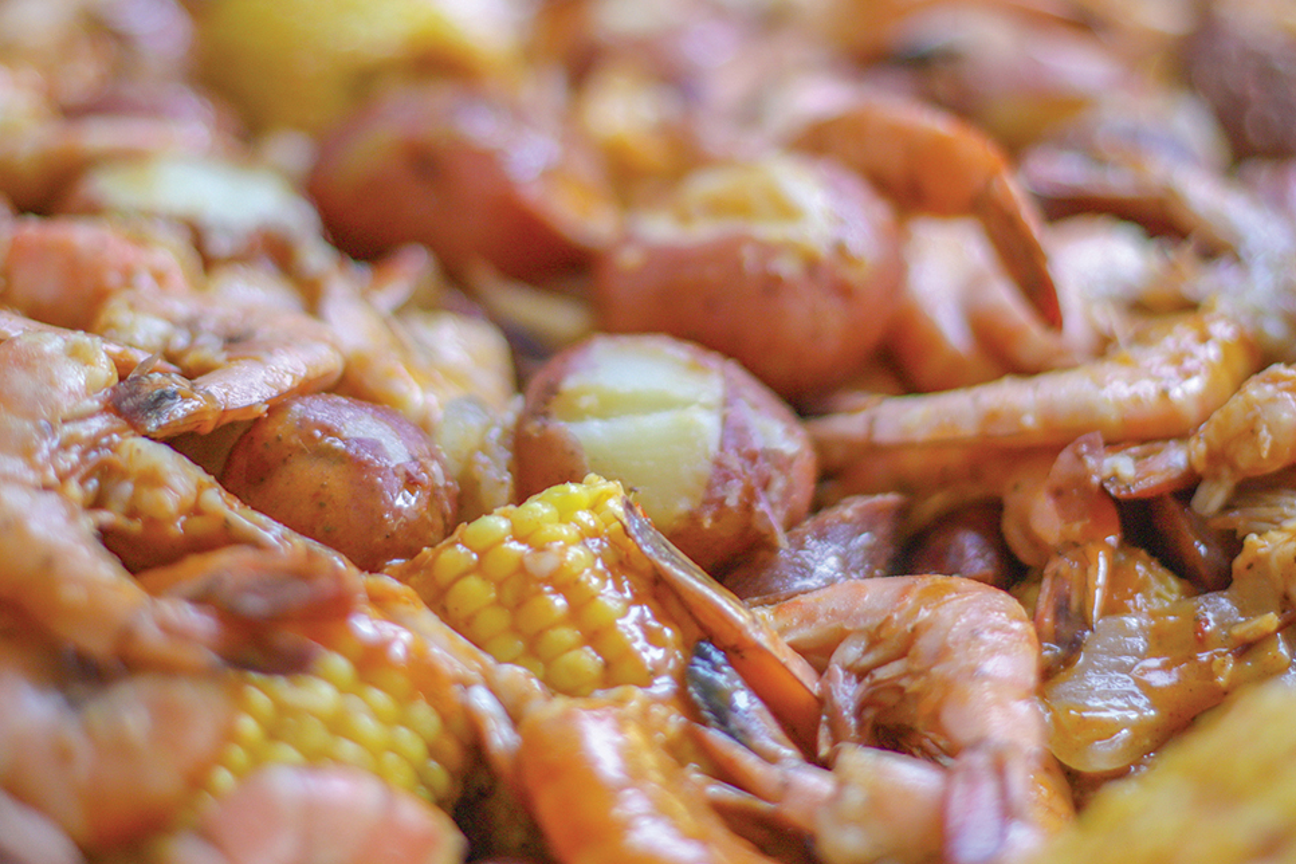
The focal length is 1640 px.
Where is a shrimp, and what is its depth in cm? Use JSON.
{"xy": [1068, 397], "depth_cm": 25.2}
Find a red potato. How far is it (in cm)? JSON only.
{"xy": [463, 183], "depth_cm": 30.8}
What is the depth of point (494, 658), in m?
0.228
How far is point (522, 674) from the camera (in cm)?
22.4
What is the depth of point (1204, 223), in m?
0.307
